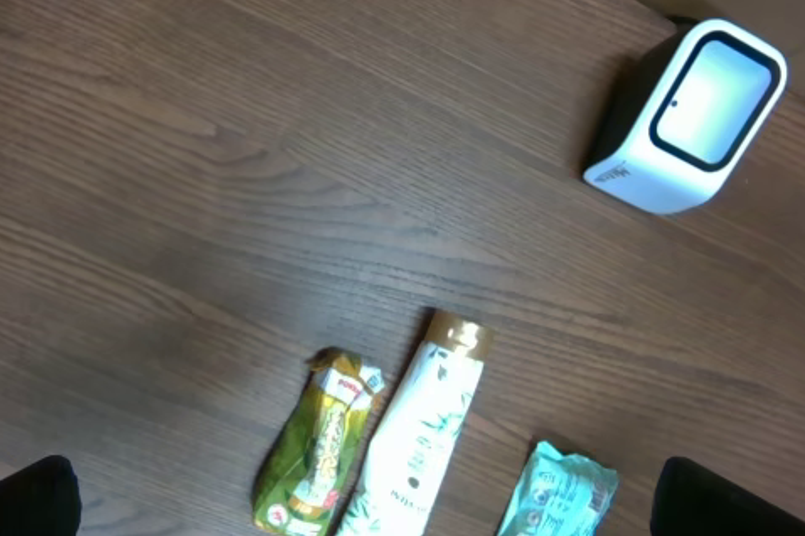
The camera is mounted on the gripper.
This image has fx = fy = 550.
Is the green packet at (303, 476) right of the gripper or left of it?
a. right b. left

b.

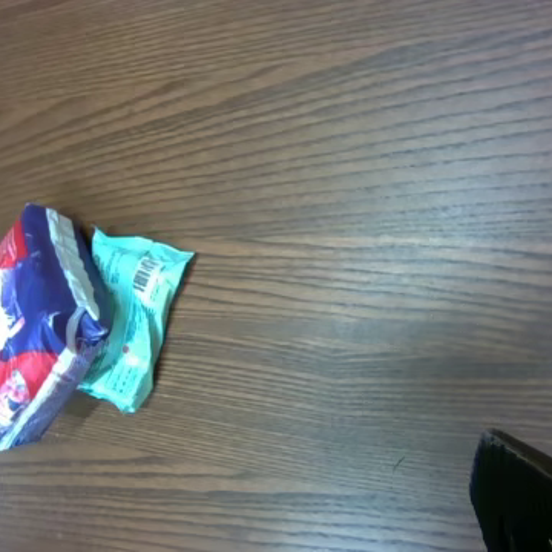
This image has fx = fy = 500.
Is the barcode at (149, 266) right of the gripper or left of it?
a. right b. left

b.

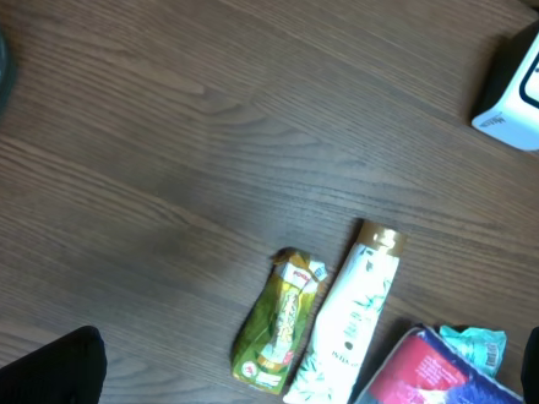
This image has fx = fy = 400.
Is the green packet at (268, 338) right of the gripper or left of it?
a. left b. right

a.

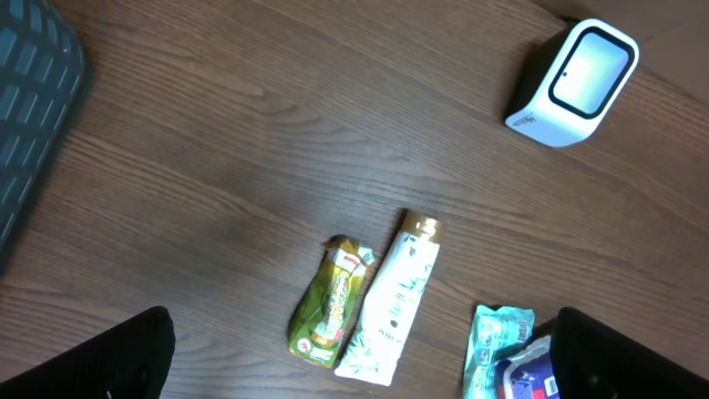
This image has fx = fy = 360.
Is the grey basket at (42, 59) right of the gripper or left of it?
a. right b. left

b.

